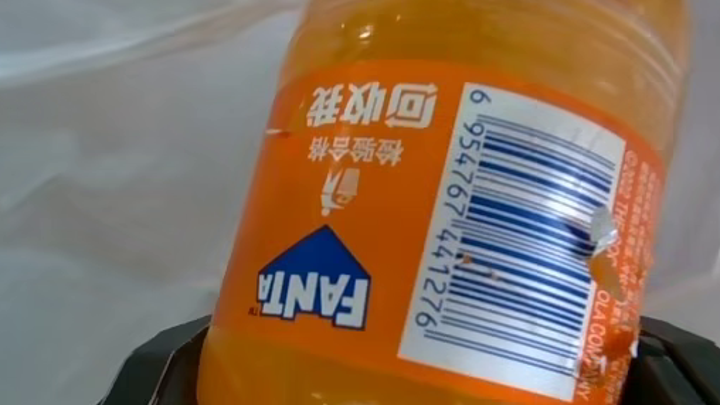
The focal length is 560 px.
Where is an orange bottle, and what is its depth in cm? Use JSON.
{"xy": [417, 357], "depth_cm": 6.2}
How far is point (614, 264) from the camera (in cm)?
6.8
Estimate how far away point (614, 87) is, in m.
0.07
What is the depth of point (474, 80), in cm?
6.4
